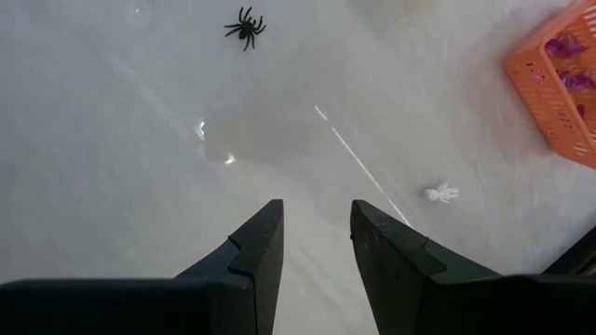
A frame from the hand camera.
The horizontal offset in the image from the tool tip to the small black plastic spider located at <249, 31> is 5.2 centimeters to the left.
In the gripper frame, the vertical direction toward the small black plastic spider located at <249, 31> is up.
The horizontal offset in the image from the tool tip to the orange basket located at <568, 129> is 24.3 centimeters to the right.
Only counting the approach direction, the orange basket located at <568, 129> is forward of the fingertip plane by 18.0 centimeters.
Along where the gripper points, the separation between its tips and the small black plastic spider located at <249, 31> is 19.0 centimeters.
